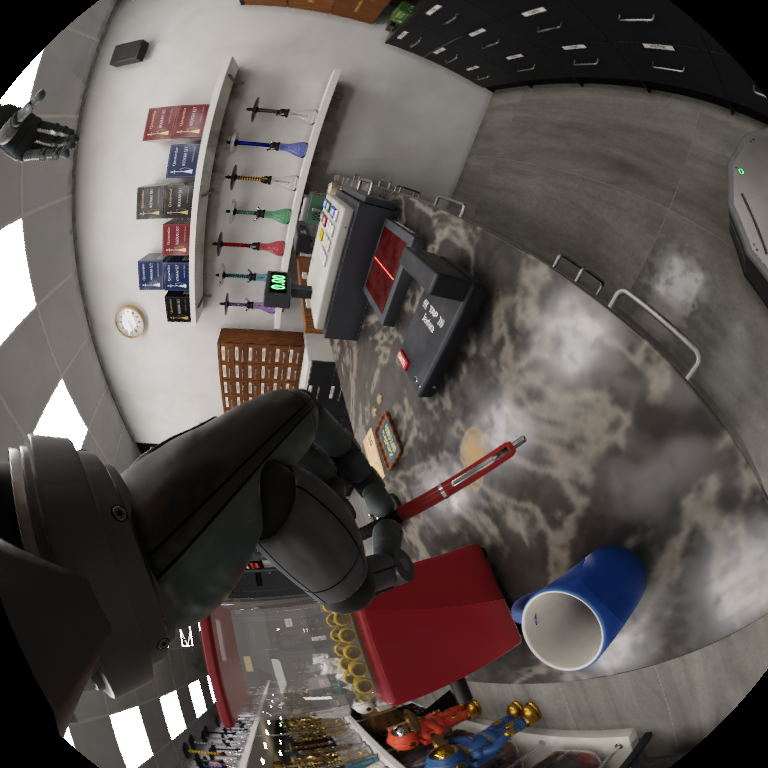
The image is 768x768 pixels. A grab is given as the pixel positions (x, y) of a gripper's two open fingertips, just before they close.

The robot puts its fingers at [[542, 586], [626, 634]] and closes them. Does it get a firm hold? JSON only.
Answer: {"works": true}

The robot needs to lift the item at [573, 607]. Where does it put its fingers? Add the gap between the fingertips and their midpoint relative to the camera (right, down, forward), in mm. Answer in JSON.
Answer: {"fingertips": [[546, 579], [615, 646]], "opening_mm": 90, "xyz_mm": [153, 178, 135]}

